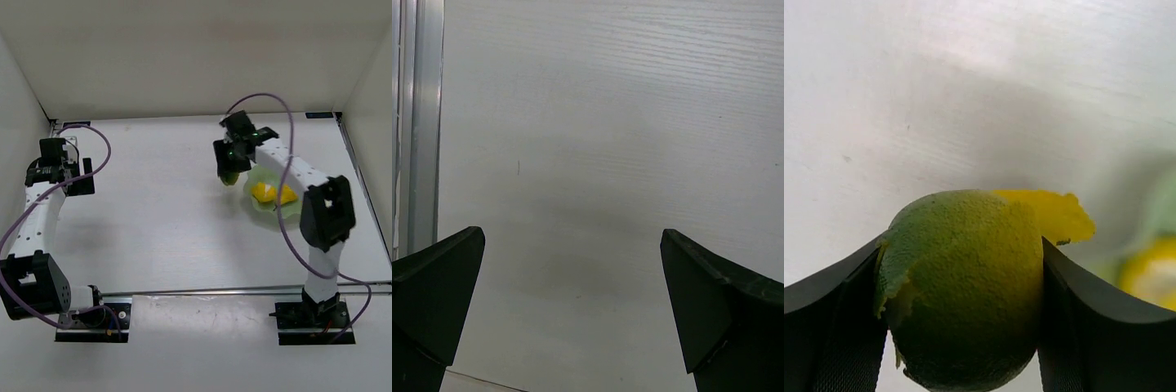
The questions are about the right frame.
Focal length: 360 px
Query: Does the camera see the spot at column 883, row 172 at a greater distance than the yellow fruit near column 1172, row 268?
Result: Yes.
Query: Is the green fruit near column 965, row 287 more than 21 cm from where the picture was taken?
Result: No.
